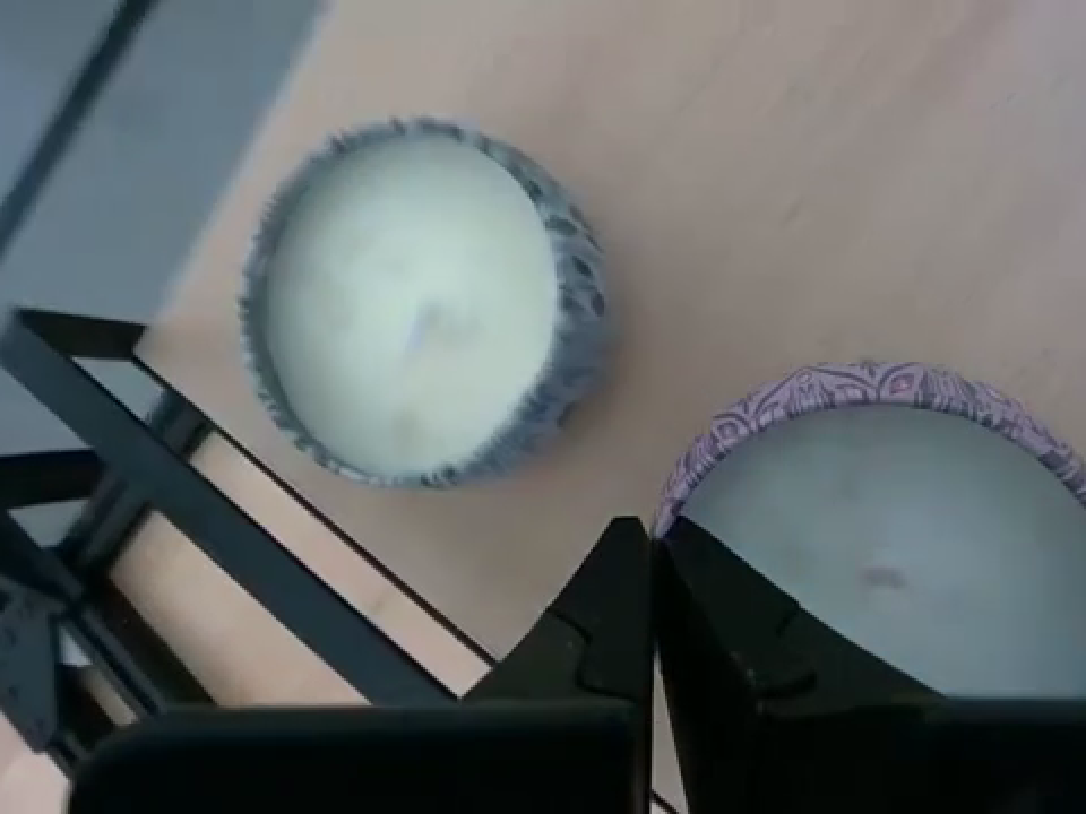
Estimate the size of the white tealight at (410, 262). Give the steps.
Physical span ≈ 5.2 cm
Endpoints: (410, 139), (410, 473)
Span in the image = 473 - 139 = 334 px
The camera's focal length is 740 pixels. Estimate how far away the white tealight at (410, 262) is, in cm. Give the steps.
Distance = focal length × physical span / span in the image = 740 × 5.2 / 334 = 11.5 cm
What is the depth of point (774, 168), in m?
0.270
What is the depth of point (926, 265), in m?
0.258
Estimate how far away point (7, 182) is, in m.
1.452
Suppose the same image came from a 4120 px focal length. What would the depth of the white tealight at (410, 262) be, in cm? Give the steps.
Distance = focal length × physical span / span in the image = 4120 × 5.2 / 334 = 64.1 cm
